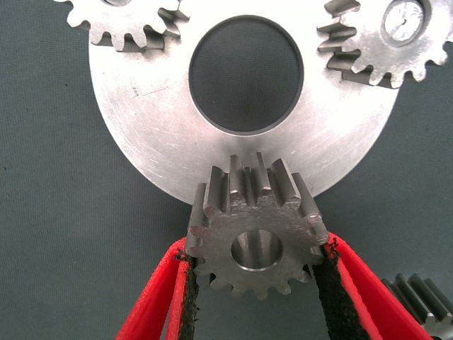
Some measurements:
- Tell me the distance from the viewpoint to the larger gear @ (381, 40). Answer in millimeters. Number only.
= 87
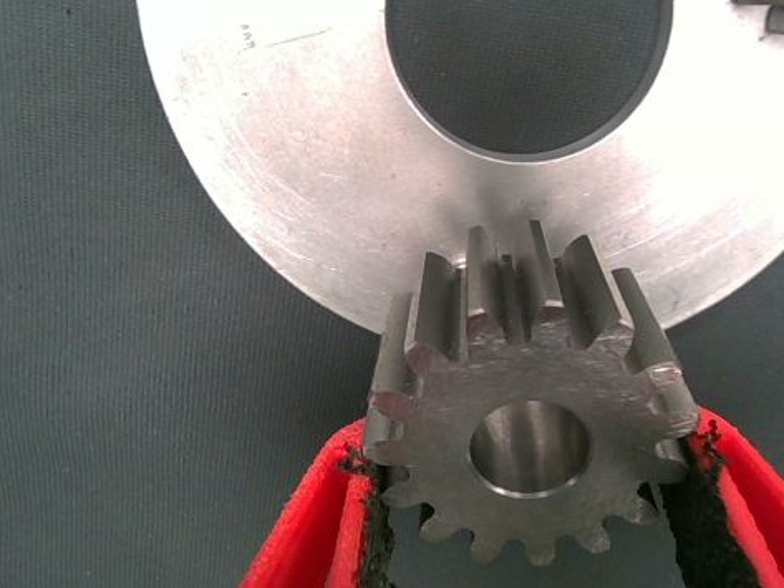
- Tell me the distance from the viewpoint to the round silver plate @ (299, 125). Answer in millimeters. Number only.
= 116
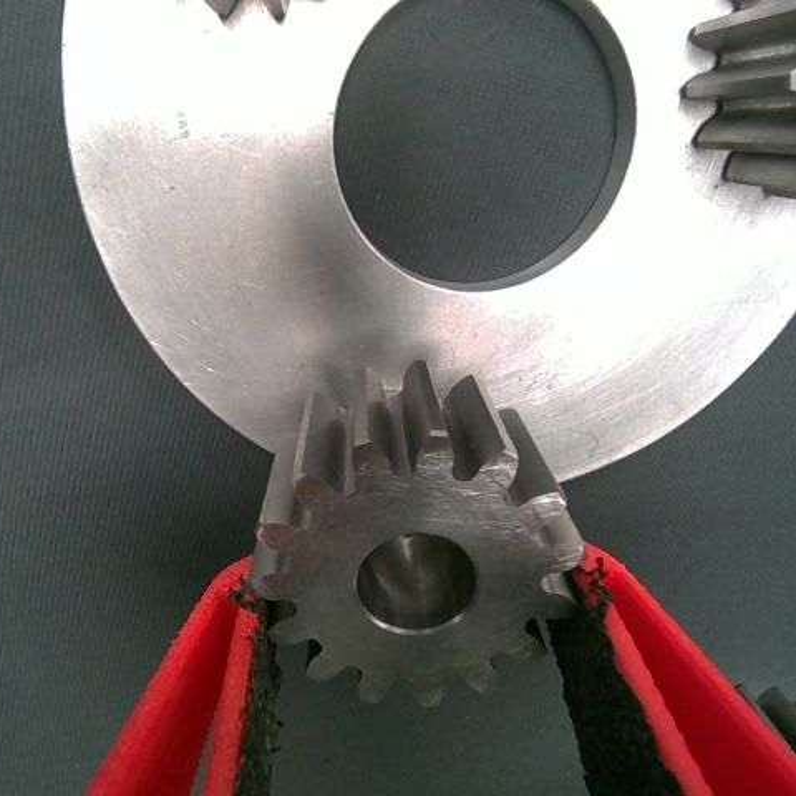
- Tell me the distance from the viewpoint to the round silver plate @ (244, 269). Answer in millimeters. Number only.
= 110
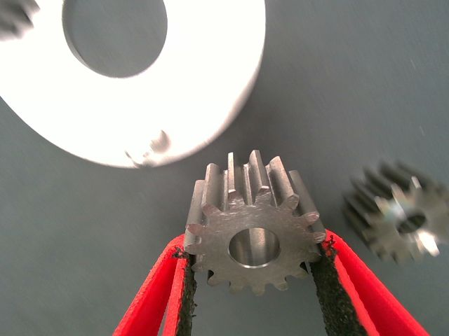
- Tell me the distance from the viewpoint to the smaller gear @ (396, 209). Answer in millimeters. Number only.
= 140
